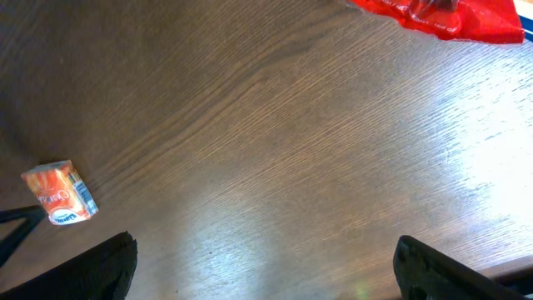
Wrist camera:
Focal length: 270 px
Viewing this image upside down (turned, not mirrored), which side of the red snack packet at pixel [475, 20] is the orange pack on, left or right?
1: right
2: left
1
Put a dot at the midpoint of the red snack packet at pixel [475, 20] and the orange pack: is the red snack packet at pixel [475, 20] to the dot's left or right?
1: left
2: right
2
